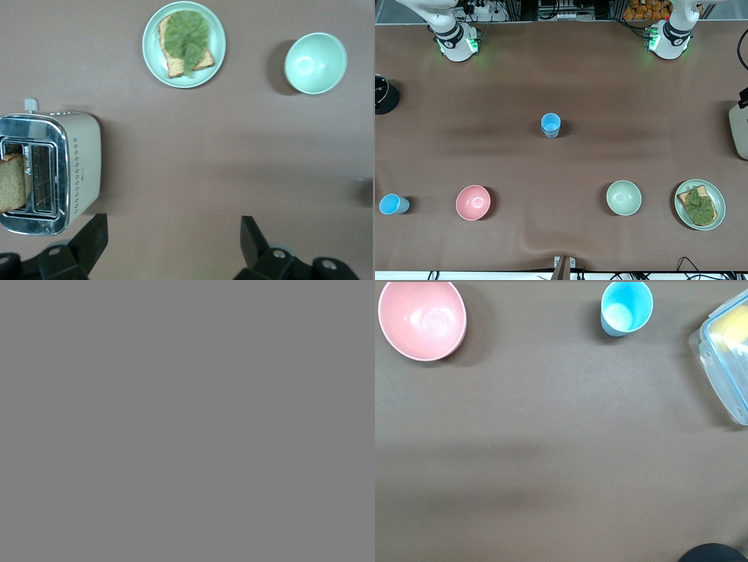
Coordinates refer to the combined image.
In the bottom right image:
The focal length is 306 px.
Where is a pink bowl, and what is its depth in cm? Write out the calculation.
Location: (423, 314)
Edges: (377, 315), (466, 315)
Size in the image = 466 - 377 = 89 px
Actual size ≈ 13.4 cm
Distance = focal length × actual size / size in the image = 306 × 13.4 / 89 = 46.1 cm
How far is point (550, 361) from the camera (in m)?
0.532
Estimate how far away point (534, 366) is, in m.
0.533
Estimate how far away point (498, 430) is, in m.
0.551
